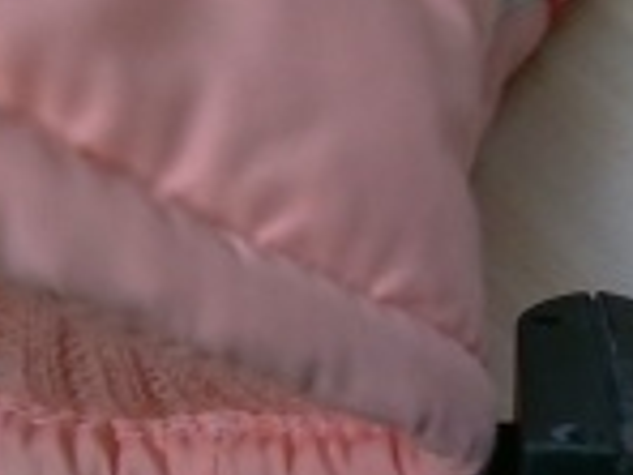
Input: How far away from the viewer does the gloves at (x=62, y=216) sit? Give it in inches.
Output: 2.9
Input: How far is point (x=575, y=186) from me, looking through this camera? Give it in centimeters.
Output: 15.3
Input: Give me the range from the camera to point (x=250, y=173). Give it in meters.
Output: 0.077
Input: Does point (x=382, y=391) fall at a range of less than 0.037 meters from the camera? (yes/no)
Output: No
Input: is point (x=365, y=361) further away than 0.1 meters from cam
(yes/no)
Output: No
